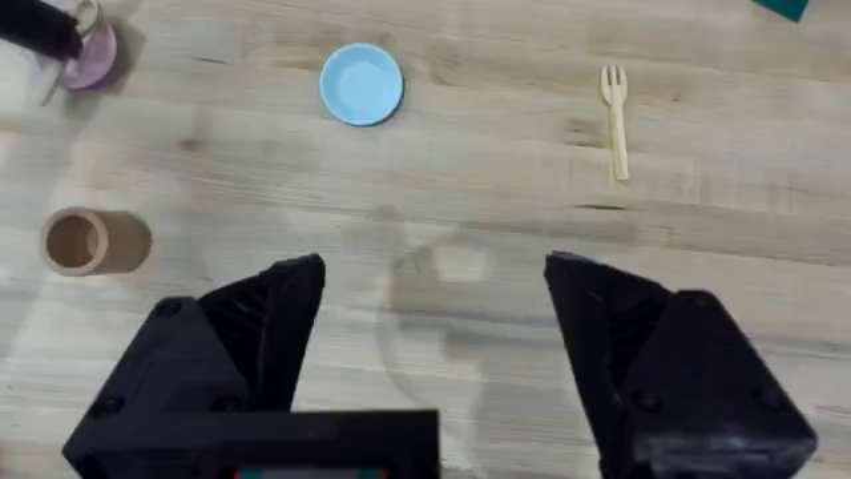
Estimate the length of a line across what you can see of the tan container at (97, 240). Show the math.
True size ≈ 5.5 cm
Edges: (97, 209), (97, 274)
Apparent size = 274 - 209 = 65 px
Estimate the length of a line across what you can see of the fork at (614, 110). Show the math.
True size ≈ 11.5 cm
Edges: (613, 64), (616, 180)
Apparent size = sqrt((616 - 613)^2 + (180 - 64)^2) = 116 px
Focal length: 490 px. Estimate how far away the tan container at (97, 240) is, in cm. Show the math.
Distance = focal length * true size / apparent size = 490 * 5.5 / 65 = 41.5 cm
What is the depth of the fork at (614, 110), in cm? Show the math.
Distance = focal length * true size / apparent size = 490 * 11.5 / 116 = 48.6 cm
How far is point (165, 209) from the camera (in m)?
0.464
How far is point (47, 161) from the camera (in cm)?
46.2
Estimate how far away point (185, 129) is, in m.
0.468
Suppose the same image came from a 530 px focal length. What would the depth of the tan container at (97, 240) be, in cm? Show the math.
Distance = focal length * true size / apparent size = 530 * 5.5 / 65 = 44.8 cm
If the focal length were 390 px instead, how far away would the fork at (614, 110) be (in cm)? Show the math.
Distance = focal length * true size / apparent size = 390 * 11.5 / 116 = 38.7 cm
